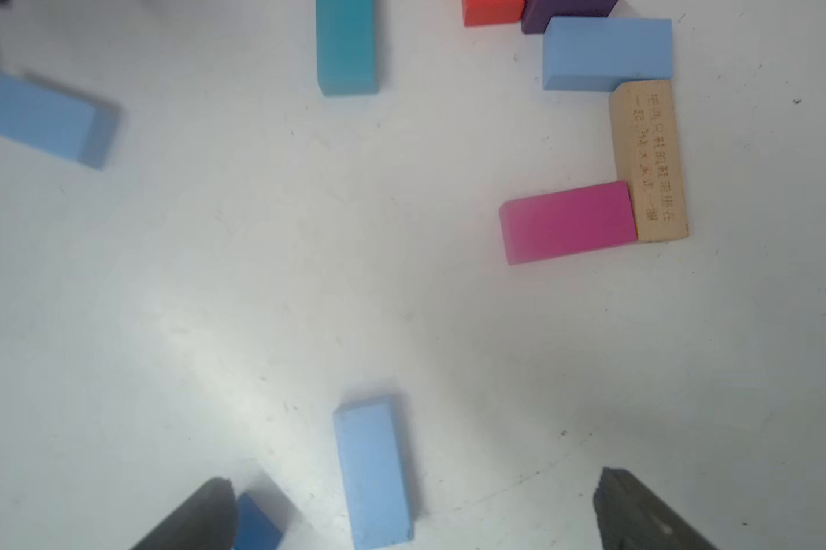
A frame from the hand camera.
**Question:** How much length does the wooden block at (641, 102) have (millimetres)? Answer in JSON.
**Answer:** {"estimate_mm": 71}

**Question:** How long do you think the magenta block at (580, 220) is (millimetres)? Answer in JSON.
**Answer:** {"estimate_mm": 60}

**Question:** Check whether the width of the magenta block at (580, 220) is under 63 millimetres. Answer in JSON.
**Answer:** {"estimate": true}

